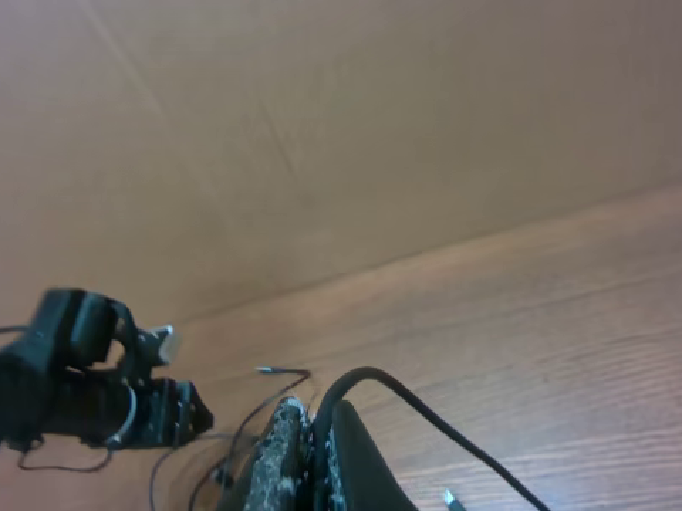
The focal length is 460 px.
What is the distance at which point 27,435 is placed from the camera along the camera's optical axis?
1.178 feet

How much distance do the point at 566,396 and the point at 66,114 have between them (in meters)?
0.78

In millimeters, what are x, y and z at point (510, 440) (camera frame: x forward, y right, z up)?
(593, 217, -237)

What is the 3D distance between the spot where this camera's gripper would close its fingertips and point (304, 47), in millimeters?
579

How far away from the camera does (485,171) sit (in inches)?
29.08

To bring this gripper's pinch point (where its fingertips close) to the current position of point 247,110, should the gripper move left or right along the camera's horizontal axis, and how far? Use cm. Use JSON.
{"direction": "left", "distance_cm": 12.7}

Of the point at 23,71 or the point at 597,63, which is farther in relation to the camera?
the point at 597,63

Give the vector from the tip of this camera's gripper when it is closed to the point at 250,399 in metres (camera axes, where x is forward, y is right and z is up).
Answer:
(0.675, -0.149, -0.208)

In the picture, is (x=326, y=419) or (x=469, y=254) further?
(x=469, y=254)

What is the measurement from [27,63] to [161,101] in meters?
0.17

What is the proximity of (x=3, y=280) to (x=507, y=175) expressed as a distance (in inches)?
36.40

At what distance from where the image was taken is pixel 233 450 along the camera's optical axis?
2.347 ft

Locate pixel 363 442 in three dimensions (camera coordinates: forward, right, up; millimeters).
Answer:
(74, 3, -30)

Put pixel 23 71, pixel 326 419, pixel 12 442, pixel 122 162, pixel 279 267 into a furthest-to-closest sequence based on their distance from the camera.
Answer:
pixel 279 267
pixel 122 162
pixel 23 71
pixel 12 442
pixel 326 419

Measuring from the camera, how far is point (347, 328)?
79.9 centimetres

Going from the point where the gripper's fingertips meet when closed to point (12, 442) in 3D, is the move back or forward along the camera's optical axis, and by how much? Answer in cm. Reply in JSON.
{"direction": "forward", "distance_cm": 25.3}

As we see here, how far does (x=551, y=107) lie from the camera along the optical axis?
2.195ft

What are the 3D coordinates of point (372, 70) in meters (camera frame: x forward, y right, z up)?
(0.614, 0.042, 0.247)

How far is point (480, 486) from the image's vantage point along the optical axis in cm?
57.1

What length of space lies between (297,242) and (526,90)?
0.43 metres

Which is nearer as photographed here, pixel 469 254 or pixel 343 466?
pixel 343 466

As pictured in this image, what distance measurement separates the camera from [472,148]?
2.328 feet

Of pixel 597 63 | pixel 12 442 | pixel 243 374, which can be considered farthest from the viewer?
pixel 243 374

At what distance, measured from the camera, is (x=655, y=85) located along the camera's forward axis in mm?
657

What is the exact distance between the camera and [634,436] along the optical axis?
1.809ft

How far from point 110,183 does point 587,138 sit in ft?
2.43

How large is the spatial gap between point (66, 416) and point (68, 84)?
0.44m
